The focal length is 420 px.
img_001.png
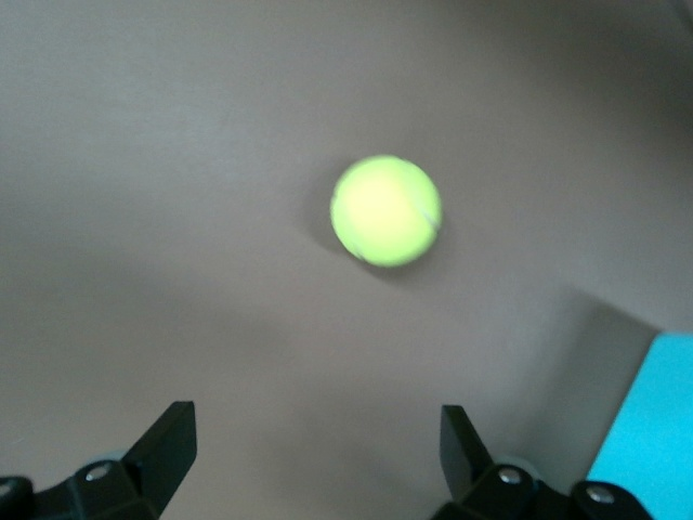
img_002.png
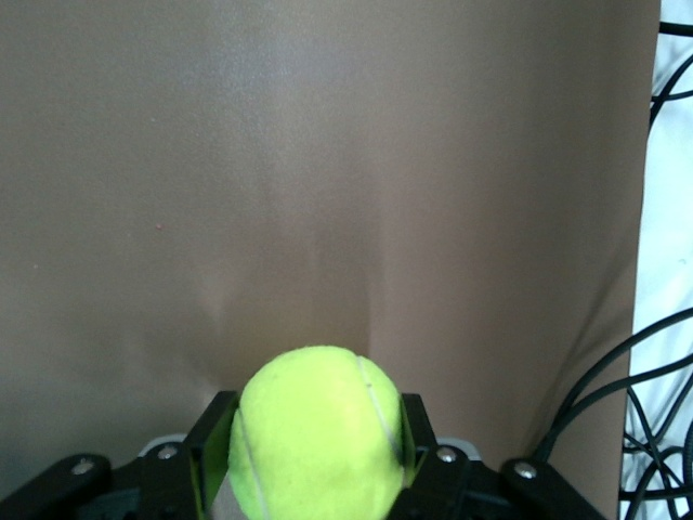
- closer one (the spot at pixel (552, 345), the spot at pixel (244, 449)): spot at pixel (244, 449)
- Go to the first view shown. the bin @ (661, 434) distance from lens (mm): 251
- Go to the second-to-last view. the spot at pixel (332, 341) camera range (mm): 292
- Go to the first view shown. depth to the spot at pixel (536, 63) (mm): 298
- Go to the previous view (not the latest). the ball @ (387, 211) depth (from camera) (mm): 250
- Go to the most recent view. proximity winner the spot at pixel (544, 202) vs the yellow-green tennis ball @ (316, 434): yellow-green tennis ball @ (316, 434)
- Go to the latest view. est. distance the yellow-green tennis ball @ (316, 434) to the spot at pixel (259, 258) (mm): 73
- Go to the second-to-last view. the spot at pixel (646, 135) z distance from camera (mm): 298
